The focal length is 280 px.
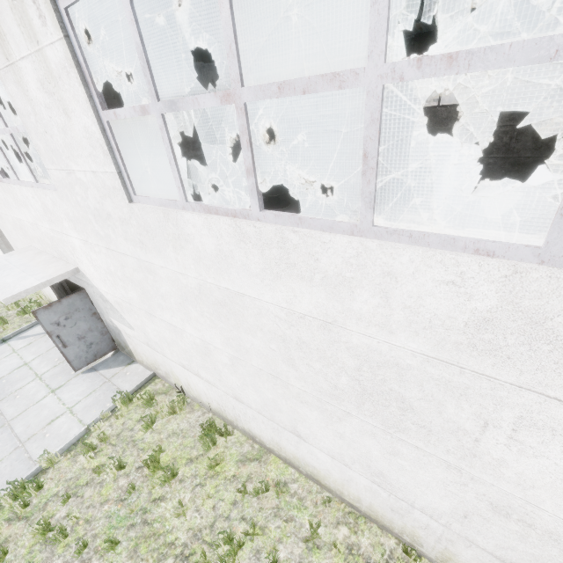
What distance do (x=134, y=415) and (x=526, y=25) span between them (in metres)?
19.6

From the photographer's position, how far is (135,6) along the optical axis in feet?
7.98

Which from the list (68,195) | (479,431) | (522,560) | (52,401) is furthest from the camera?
(52,401)

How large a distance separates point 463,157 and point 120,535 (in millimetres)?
18966

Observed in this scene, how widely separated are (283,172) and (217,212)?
19477mm

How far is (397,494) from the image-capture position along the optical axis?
3738 mm

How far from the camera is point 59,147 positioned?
14.0 feet

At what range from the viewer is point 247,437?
19.5ft

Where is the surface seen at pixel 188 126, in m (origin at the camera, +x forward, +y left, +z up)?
(14.45, 4.76, 7.97)

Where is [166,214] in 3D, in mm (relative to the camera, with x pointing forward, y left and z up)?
(3541, 1444, 847)

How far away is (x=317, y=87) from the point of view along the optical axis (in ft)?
6.21

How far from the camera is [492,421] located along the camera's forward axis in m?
2.34

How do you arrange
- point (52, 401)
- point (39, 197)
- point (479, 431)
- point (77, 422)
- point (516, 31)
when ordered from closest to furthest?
point (479, 431) → point (39, 197) → point (77, 422) → point (52, 401) → point (516, 31)

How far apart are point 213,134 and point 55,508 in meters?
16.4

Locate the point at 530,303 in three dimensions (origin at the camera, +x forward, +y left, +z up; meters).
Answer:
(1.76, -1.56, -0.14)

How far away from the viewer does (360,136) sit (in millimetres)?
16875

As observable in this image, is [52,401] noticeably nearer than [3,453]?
No

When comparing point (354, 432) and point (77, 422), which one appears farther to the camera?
point (77, 422)

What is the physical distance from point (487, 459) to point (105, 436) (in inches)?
274

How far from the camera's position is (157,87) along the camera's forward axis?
274cm

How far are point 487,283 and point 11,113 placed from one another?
13665 millimetres

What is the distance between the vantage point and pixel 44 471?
5.77m

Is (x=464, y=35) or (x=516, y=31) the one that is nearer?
(x=516, y=31)
